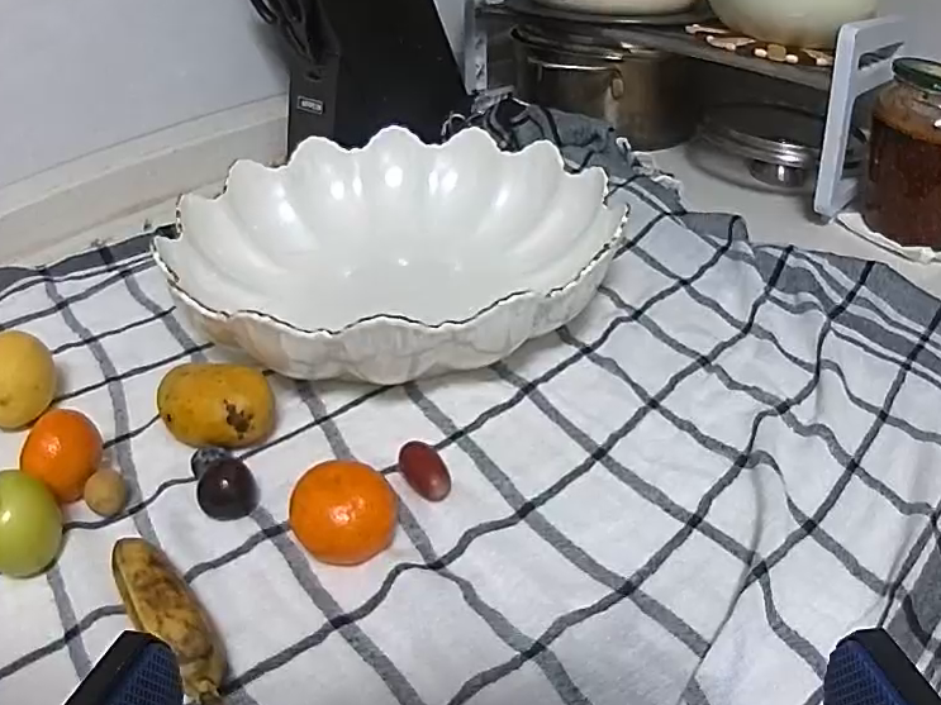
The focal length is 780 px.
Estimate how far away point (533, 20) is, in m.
0.69
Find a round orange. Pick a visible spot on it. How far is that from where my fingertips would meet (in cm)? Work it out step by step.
Where the fingertips would meet: pixel (508, 621), depth ≈ 12.9 cm
Round orange: pixel (346, 510), depth ≈ 31.3 cm
Forward = object depth - fingertip depth = 31.3 - 12.9 = 18.4 cm
Right of the fingertips ≈ -6.5 cm
Down from the fingertips ≈ 0.6 cm
Straight-line distance = √(forward² + right² + down²) = √(18.4² + (-6.5)² + 0.6²) = 19.5 cm
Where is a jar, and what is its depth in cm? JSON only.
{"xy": [930, 122], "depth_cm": 50.7}
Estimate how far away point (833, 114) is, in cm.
53.1
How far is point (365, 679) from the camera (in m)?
0.28
